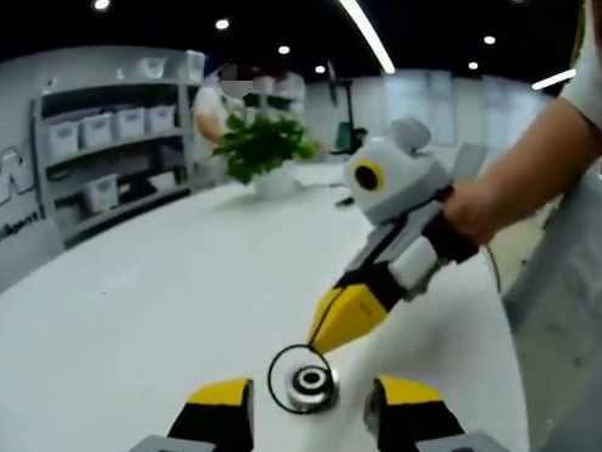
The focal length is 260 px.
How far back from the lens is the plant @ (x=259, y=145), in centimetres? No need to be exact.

79 cm.

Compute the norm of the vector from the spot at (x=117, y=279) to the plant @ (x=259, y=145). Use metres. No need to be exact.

0.56 m.

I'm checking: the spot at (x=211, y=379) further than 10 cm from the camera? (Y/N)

Y.

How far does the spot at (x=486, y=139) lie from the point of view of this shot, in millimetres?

3829 mm.

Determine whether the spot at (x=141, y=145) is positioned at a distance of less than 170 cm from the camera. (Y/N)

N.

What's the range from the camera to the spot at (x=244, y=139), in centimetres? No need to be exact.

78 cm.

